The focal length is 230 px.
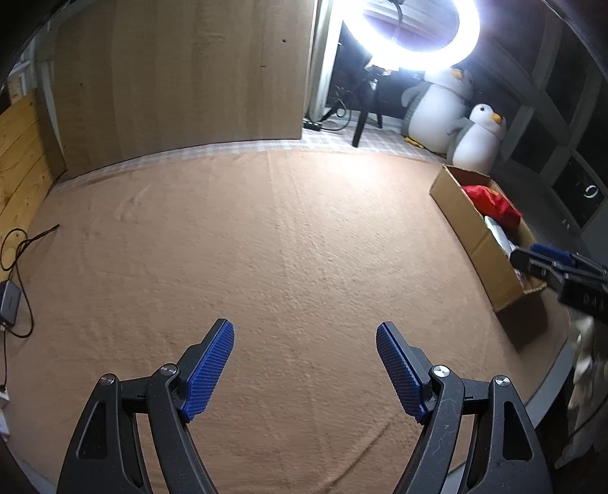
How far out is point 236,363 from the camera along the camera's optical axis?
0.19 metres

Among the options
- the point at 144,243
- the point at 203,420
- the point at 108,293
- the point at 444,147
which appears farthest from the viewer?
the point at 444,147

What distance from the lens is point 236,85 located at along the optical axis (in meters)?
0.32

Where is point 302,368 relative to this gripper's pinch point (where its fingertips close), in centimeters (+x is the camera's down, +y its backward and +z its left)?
(6.4, -6.4, 0.3)

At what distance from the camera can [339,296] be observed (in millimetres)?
242

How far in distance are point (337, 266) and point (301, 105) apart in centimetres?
33.1

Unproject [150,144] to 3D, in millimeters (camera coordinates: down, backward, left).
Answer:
(-228, -349, 308)

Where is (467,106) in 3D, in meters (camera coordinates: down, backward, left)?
(-0.398, -0.400, -0.421)

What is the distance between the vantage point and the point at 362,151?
1.422ft

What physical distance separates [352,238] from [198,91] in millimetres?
377

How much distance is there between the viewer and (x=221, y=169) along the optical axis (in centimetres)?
34.3

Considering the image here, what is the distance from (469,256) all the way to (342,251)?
0.710 feet

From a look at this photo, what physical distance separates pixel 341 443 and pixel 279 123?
498 mm

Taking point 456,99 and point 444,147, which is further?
point 444,147

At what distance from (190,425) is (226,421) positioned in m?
0.04

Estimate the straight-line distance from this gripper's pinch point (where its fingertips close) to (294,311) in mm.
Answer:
99

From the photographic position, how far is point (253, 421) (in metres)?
0.16

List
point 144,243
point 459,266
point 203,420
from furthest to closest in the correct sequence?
point 459,266 > point 144,243 > point 203,420

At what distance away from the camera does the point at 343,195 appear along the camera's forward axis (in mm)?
339

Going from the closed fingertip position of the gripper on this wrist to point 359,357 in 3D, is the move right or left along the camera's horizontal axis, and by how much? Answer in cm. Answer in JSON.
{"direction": "right", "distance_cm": 5.2}

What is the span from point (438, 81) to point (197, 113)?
55.6 centimetres

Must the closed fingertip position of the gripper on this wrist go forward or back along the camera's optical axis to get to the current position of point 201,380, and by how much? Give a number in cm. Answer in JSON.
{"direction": "back", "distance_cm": 5.8}

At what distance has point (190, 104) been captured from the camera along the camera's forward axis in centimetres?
32.3

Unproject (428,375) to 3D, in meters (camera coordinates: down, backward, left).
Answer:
(0.043, -0.070, -0.045)

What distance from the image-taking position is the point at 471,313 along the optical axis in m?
0.25

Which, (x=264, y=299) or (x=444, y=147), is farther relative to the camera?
(x=444, y=147)
